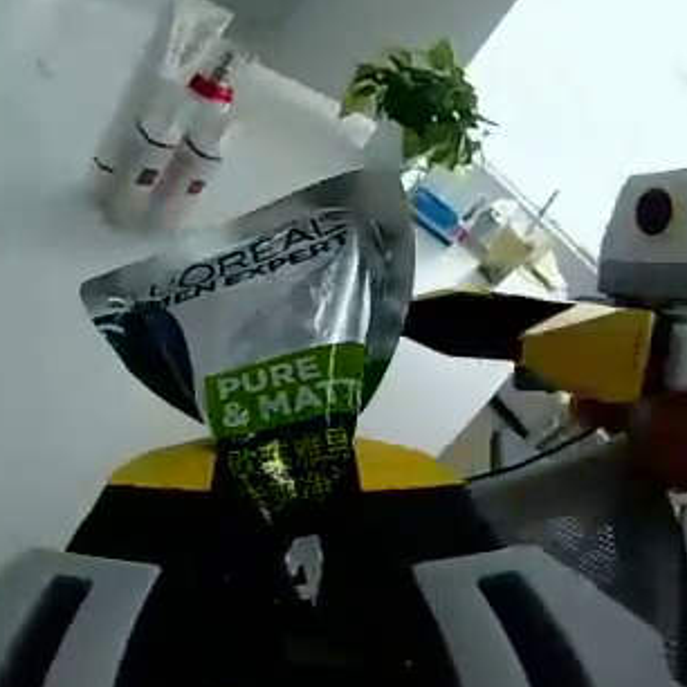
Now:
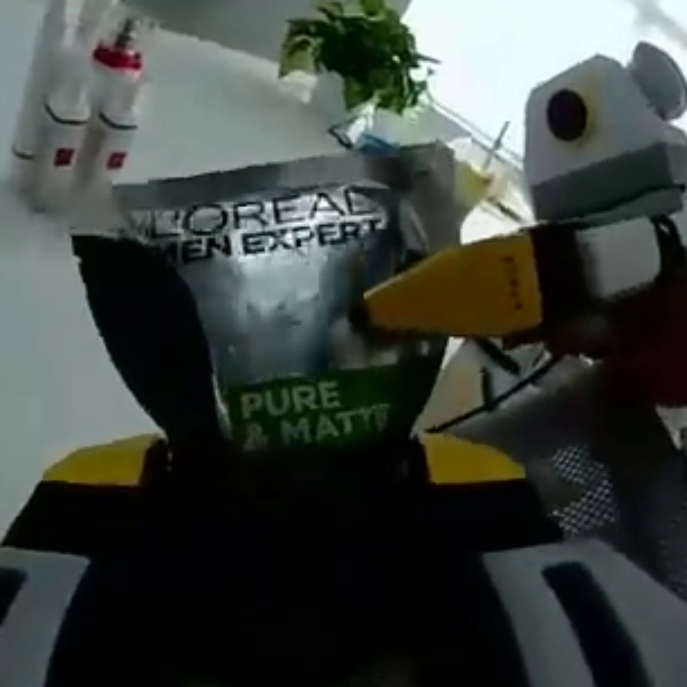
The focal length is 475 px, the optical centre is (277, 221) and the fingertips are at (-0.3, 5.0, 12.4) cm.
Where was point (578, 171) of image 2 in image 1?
[648, 264]
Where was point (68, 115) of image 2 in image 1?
[159, 138]
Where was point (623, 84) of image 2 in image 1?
out of view
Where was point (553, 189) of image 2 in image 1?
[623, 274]
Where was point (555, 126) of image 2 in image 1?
[641, 218]
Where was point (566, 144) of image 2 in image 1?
[646, 237]
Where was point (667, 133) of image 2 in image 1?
out of view
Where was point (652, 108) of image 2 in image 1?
out of view
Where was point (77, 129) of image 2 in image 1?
[165, 152]
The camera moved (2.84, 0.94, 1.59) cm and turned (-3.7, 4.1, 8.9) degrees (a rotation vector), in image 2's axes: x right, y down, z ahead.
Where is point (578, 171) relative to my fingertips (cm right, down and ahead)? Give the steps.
Same point in image 1: (648, 264)
Lens distortion: too large to triangulate
Depth by eye ≈ 16.7 cm
Right of the camera ≈ 12.4 cm
Down from the camera ≈ -2.0 cm
Offset = (right, down, depth) − fingertips = (12.4, -2.0, 16.7) − (-0.3, 5.0, 12.4) = (12.7, -7.0, 4.3) cm
Between the fingers? no
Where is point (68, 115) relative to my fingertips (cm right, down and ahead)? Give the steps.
Same point in image 1: (159, 138)
Lens distortion: too large to triangulate
Depth by eye ≈ 30.9 cm
Right of the camera ≈ -14.9 cm
Down from the camera ≈ -7.5 cm
Offset = (right, down, depth) − fingertips = (-14.9, -7.5, 30.9) − (-0.3, 5.0, 12.4) = (-14.6, -12.5, 18.5) cm
Between the fingers? no
